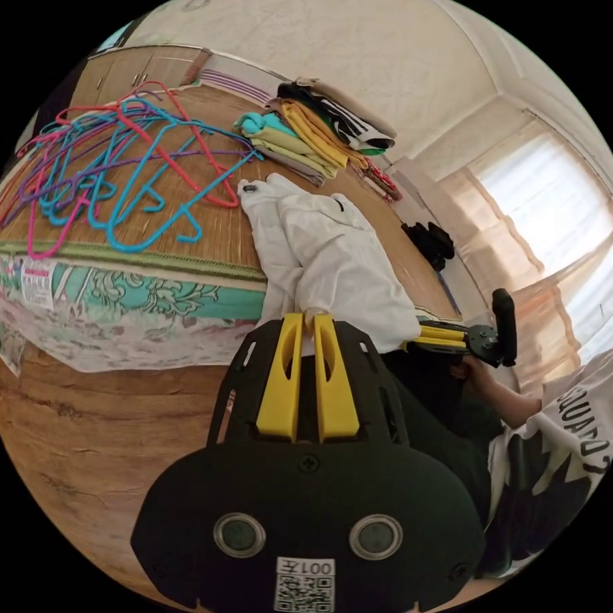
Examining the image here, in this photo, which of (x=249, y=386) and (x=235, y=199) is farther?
(x=235, y=199)

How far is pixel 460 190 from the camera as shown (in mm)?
1300

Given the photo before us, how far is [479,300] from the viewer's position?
1.130 metres

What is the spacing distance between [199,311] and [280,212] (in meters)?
0.169

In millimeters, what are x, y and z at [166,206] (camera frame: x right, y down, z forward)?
(-170, -123, 178)

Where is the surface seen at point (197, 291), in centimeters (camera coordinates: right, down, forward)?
(-10.7, -1.5, 17.1)

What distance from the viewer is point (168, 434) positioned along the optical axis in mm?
465

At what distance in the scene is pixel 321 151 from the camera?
43.5 cm

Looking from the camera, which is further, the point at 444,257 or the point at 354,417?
the point at 444,257

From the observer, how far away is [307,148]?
0.429m

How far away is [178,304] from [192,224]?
0.085 m

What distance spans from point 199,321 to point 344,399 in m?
0.186

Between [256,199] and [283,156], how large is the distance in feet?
1.025

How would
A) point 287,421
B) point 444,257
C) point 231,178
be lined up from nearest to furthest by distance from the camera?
point 287,421 < point 231,178 < point 444,257

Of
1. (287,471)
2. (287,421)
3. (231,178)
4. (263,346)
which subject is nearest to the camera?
(287,471)

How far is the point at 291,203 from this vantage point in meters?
0.266

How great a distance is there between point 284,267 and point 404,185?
226.8cm

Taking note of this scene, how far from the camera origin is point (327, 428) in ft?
0.195

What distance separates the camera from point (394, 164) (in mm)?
1796

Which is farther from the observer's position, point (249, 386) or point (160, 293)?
point (160, 293)

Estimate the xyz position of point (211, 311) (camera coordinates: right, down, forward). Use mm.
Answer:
(-100, 5, 187)

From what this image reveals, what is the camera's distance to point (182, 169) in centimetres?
22.2

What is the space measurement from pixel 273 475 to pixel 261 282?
7.45 inches
